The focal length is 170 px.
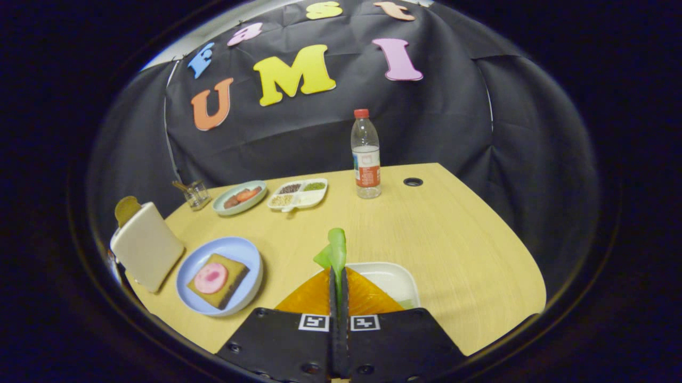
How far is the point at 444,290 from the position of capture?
0.163m

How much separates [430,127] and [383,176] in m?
0.384

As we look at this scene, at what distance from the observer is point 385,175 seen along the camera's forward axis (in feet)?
1.850

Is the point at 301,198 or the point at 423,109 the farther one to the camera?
the point at 423,109

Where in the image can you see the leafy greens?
(334, 252)

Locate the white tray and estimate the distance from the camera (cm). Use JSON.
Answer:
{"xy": [397, 279], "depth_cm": 19.6}

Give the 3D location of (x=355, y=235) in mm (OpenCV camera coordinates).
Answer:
(18, 85, 306)

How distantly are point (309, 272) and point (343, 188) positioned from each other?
1.070ft

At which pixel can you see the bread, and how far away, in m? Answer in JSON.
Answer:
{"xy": [232, 270], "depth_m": 0.207}

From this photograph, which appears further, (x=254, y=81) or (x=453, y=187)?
(x=254, y=81)

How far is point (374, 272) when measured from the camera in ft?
0.701

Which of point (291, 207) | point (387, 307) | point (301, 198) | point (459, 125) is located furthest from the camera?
point (459, 125)

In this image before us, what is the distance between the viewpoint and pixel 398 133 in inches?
26.61

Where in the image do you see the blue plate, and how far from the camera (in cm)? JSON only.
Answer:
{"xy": [240, 249], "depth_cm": 27.4}

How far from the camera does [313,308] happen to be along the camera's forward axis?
0.076m

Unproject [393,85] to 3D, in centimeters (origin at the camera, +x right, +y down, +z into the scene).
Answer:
(19.9, -52.7, 55.3)

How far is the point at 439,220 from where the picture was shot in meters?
0.306

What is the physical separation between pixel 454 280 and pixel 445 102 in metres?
0.778

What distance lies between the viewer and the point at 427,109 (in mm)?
598

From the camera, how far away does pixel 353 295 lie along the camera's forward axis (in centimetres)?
9.4

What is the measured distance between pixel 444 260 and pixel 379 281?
0.355 feet
